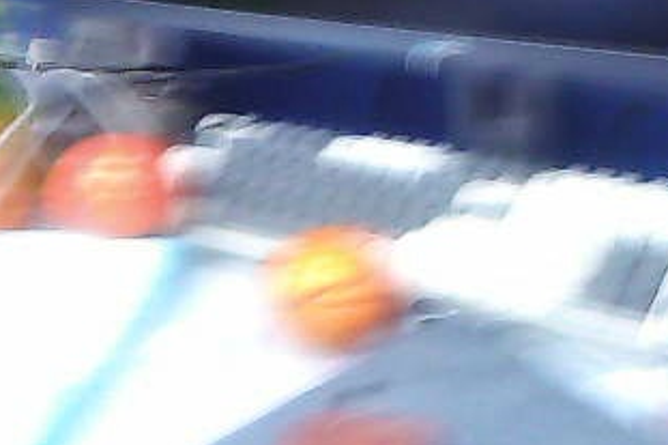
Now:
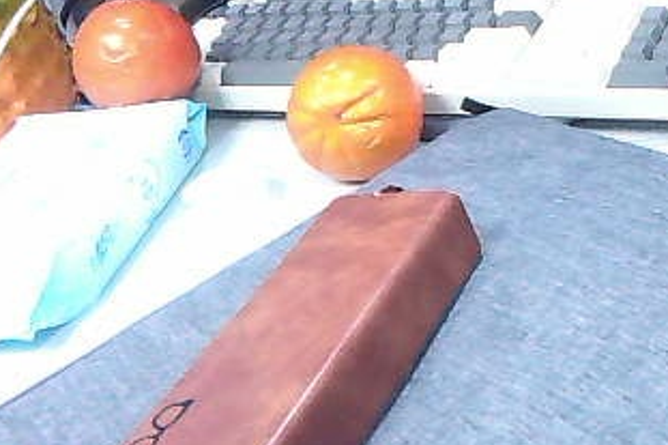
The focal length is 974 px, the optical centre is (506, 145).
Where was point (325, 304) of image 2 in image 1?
out of view
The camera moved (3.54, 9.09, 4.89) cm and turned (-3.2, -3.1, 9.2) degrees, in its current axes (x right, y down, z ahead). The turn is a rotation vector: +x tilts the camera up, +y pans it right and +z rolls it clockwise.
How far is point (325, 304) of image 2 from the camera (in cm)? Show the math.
Same point in image 1: out of view, so can't triangulate
Depth by eye: about 35.5 cm
